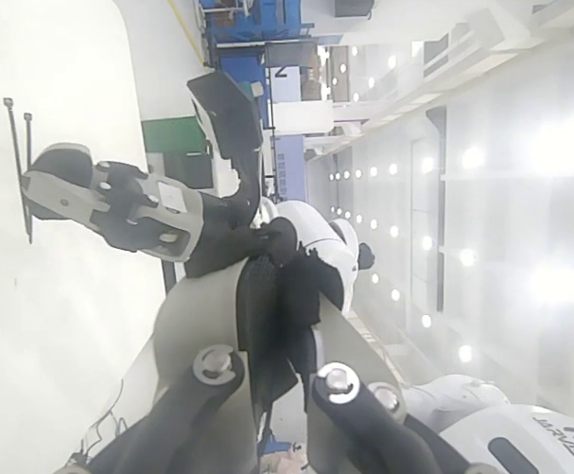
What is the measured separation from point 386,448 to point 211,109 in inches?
10.01

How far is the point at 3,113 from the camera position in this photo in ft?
1.373

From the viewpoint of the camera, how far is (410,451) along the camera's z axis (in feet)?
0.241

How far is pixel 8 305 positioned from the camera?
0.386 m

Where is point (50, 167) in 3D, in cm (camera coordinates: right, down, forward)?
(-15.9, -4.4, 29.0)

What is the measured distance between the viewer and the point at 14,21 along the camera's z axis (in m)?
0.455

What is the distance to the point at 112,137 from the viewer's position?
691 millimetres

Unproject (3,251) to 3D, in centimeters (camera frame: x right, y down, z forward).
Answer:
(-26.1, 1.6, 38.9)

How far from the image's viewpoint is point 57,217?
0.982ft

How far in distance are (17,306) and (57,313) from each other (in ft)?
0.236

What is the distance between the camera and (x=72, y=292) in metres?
0.507

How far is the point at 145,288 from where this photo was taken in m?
0.781

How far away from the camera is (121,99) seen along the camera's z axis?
0.764m

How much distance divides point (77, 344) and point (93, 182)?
291 mm

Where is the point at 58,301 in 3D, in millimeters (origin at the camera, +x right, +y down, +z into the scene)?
(-258, 76, 472)
